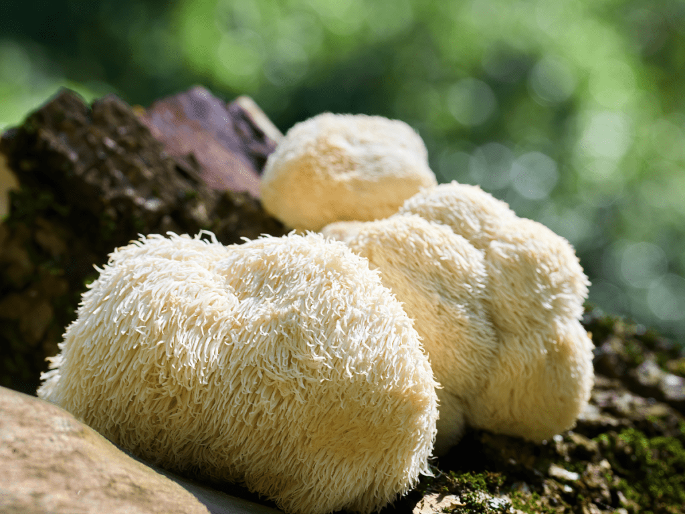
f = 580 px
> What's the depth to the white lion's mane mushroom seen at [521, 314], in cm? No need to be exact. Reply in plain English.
Roughly 24 centimetres.
